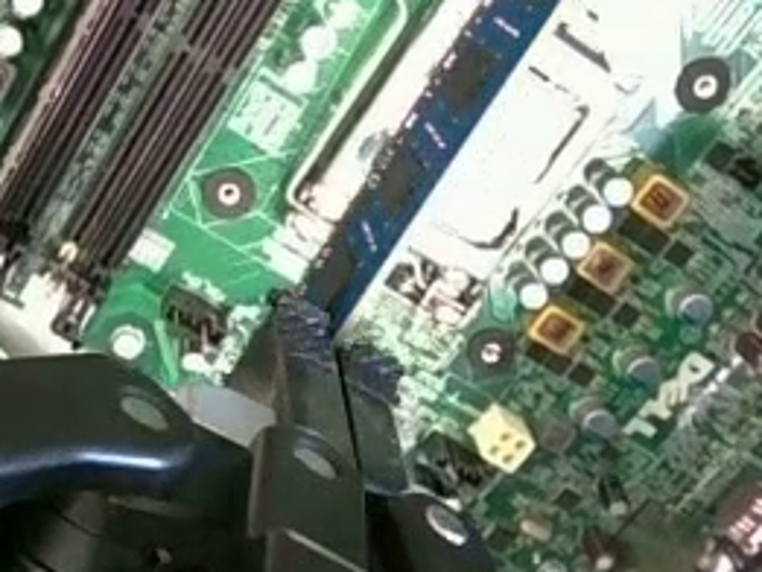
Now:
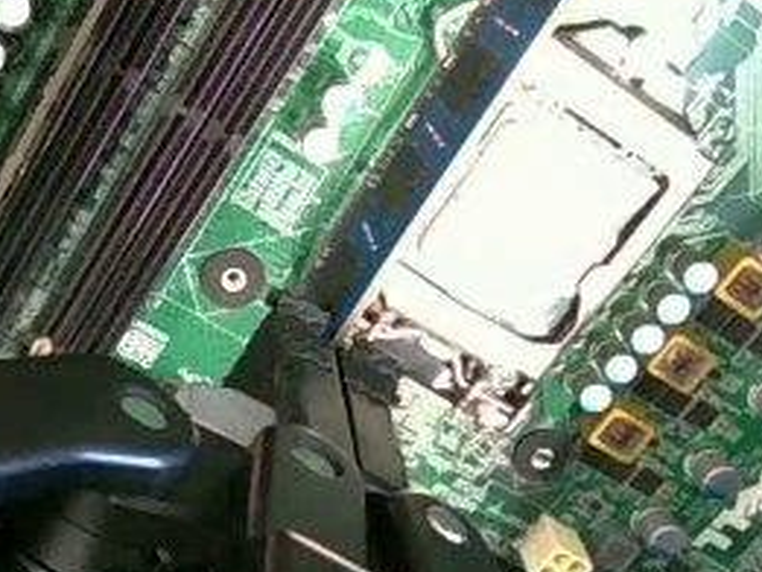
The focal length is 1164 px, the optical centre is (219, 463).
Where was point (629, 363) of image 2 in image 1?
[561, 265]
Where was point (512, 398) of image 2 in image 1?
[464, 298]
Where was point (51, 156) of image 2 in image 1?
[78, 86]
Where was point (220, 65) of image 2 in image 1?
[218, 11]
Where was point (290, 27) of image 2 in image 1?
out of view
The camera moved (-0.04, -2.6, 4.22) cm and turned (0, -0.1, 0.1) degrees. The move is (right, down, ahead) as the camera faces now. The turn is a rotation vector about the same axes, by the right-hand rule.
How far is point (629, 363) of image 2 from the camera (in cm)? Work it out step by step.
Same point in image 1: (561, 265)
Lens distortion: small
With the camera's turn undone = (561, 265) rotated by (0, 0.1, -0.1) degrees = (563, 264)
Disparity in y = 264 - 363 = -99 px
Pixels from centre = 264 - 463 = -199 px
Depth = (focal length * move down - pixels from centre * move ahead) / disparity = (1164 * (-2.6) - (-199) * 4.22) / (-99) = (-3026.4 - (-839.78)) / (-99) = -2186.62 / (-99) = 22.1 cm
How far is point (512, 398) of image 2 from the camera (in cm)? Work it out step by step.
Same point in image 1: (464, 298)
Lens distortion: small
With the camera's turn undone = (464, 298) rotated by (0, 0.1, -0.1) degrees = (466, 298)
Disparity in y = 298 - 398 = -100 px
Pixels from centre = 298 - 463 = -165 px
Depth = (focal length * move down - pixels from centre * move ahead) / disparity = (1164 * (-2.6) - (-165) * 4.22) / (-100) = (-3026.4 - (-696.3)) / (-100) = -2330.1 / (-100) = 23.3 cm
